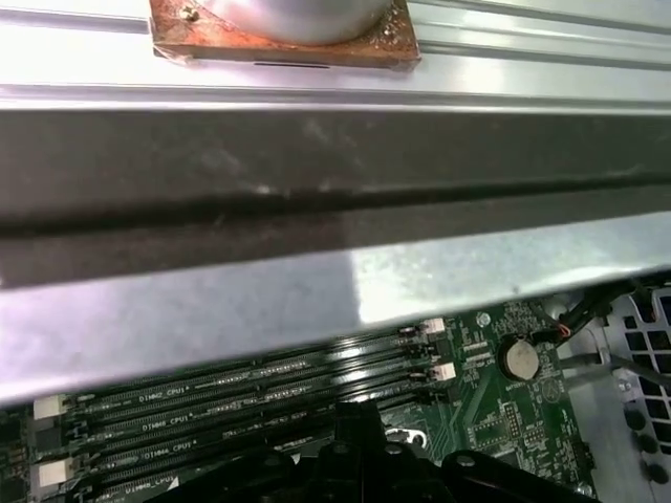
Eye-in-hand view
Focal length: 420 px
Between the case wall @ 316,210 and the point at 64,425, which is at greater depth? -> the point at 64,425
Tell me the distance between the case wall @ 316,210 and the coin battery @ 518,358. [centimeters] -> 20.8 cm
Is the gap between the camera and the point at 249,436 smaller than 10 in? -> yes
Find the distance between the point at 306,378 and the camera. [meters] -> 0.176 m
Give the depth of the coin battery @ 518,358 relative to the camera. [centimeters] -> 20.9 cm
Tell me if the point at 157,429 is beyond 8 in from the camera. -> no
